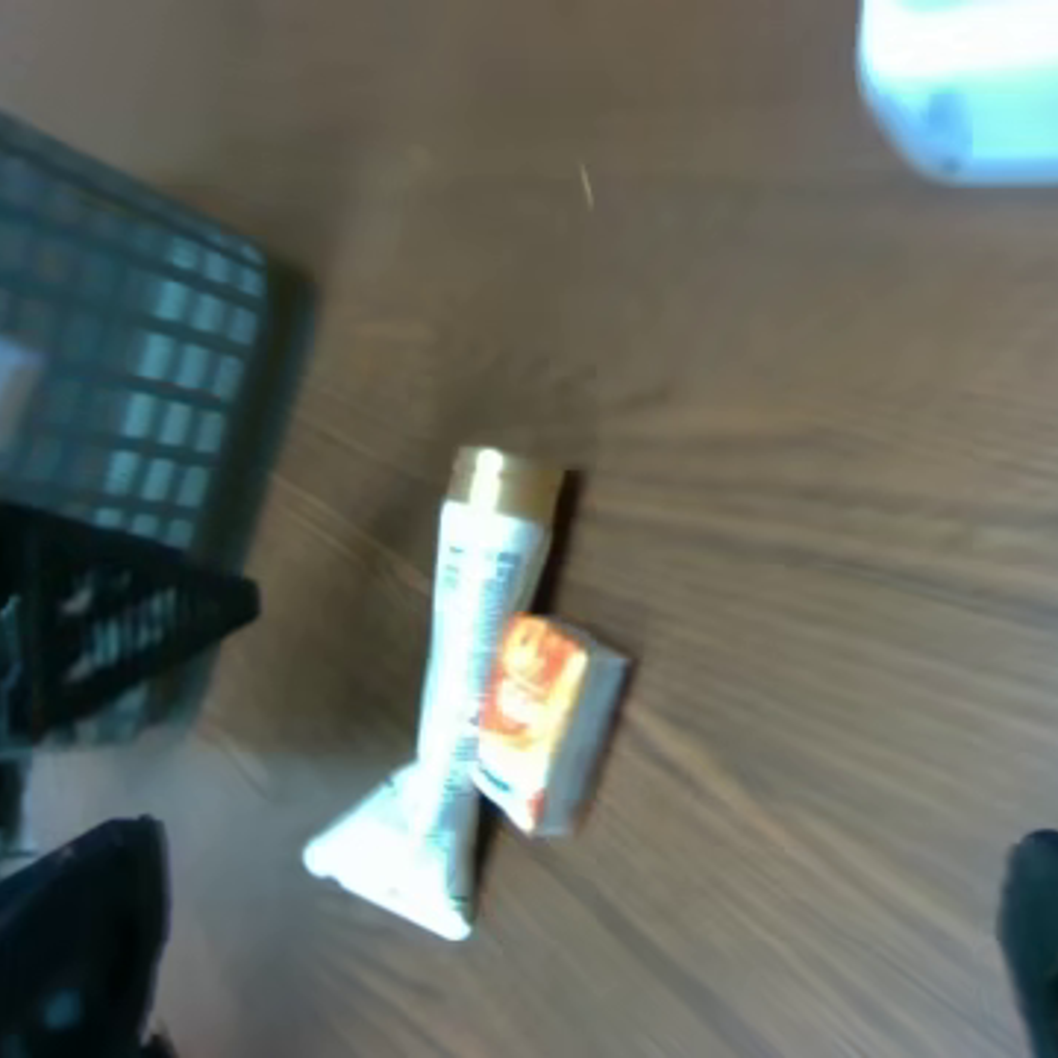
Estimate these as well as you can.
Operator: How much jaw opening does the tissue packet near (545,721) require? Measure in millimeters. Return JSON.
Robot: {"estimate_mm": 54}
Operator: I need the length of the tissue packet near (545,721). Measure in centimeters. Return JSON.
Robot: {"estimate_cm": 7.8}
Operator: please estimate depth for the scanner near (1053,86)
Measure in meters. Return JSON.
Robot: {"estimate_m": 0.242}
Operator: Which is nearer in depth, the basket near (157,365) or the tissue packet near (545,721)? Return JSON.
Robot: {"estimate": "tissue packet"}
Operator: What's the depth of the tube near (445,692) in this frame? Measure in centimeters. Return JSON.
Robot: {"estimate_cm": 37.7}
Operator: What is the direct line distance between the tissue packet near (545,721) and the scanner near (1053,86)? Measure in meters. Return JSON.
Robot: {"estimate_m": 0.253}
